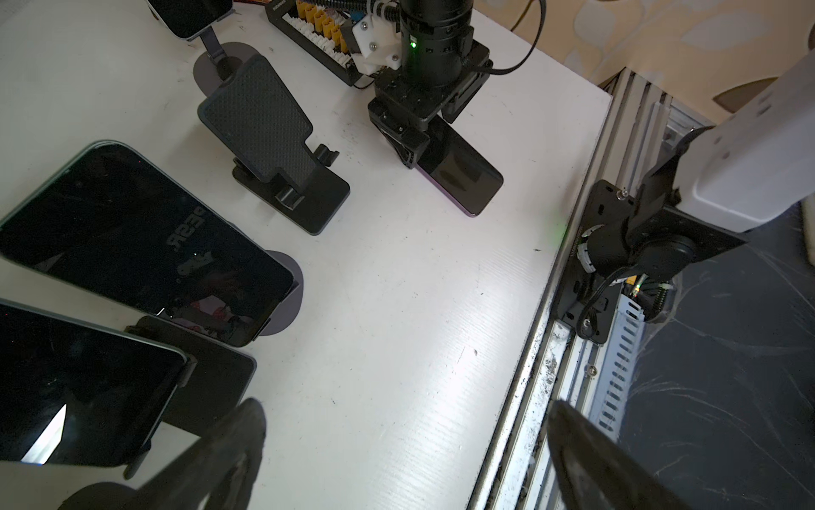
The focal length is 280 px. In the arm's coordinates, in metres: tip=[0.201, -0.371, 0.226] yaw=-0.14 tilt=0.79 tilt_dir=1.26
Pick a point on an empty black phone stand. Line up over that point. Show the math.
Empty black phone stand: pixel (273, 145)
Going straight down, the gripper lands at: (371, 372)
Error right in the image ≈ -0.094 m
Error up in the image ≈ 0.178 m
Image right, in the arm's axes = (cos(yaw), sin(yaw)) = (cos(-0.14), sin(-0.14)) = (0.990, -0.140)
Image up, in the arm's axes = (-sin(yaw), cos(yaw)) = (0.140, 0.990)
Move = error right × image right + error up × image up = -0.094 × (0.990, -0.140) + 0.178 × (0.140, 0.990) = (-0.068, 0.189) m
New position = tip + move = (0.201, -0.371) + (-0.068, 0.189) = (0.133, -0.182) m
Distance to move = √((-0.068)² + 0.189²) = 0.201 m
Already lined up (within 0.02 m)? 0.201 ≥ 0.02, so no
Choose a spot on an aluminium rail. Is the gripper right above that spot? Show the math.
Aluminium rail: pixel (544, 371)
Going straight down, the gripper lands at: (371, 372)
Error right in the image ≈ 0.195 m
Error up in the image ≈ -0.002 m
Image right, in the arm's axes = (cos(yaw), sin(yaw)) = (cos(-0.14), sin(-0.14)) = (0.990, -0.140)
Image up, in the arm's axes = (-sin(yaw), cos(yaw)) = (0.140, 0.990)
Move = error right × image right + error up × image up = 0.195 × (0.990, -0.140) + (-0.002) × (0.140, 0.990) = (0.193, -0.029) m
New position = tip + move = (0.201, -0.371) + (0.193, -0.029) = (0.394, -0.400) m
Distance to move = √(0.193² + (-0.029)²) = 0.195 m
Lined up (within 0.02 m)? 0.195 ≥ 0.02, so no
